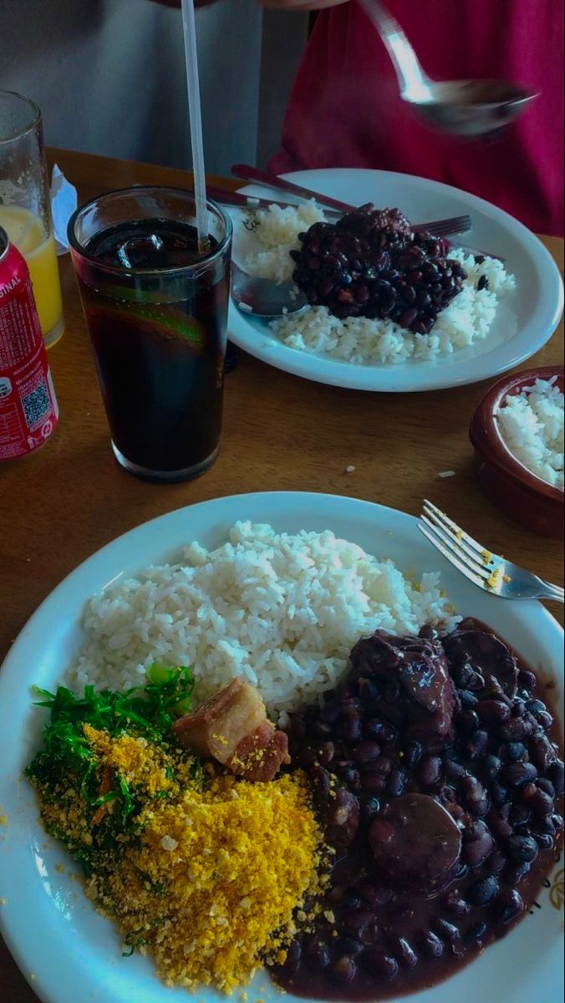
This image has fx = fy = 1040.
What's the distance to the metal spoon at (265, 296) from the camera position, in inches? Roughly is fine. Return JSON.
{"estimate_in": 27}
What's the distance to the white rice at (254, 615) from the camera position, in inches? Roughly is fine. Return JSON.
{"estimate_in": 20}
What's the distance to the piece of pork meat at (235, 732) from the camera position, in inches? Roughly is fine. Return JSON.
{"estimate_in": 18}
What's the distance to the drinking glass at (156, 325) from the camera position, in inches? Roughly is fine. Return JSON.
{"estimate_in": 20}
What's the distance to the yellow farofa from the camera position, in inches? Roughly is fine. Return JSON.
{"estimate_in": 17}
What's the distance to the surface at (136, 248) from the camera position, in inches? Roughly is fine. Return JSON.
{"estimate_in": 20}
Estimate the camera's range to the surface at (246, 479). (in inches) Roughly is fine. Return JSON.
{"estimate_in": 24}
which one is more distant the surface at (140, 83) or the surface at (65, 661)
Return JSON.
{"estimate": "surface at (140, 83)"}
